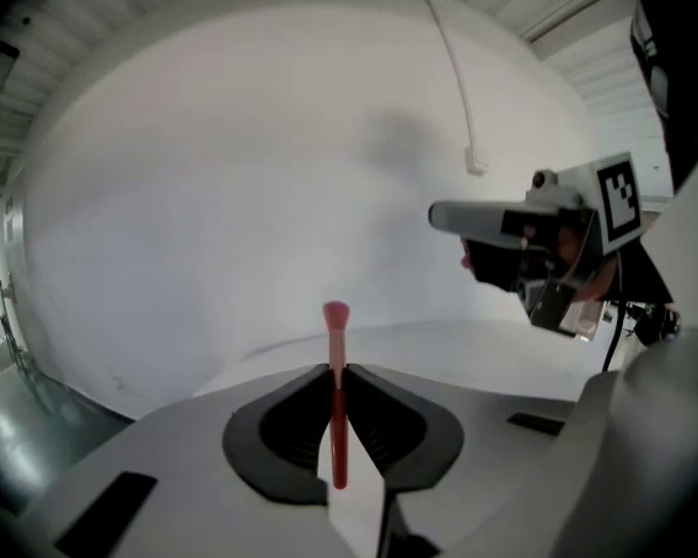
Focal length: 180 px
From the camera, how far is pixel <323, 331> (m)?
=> It's 0.613m away.
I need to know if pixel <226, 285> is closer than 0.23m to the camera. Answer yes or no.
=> No
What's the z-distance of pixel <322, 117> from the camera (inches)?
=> 17.7in or so.
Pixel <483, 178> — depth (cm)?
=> Approximately 56.4cm.
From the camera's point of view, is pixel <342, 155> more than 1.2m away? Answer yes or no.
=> No
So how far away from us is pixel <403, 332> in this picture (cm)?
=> 62.9cm from the camera.
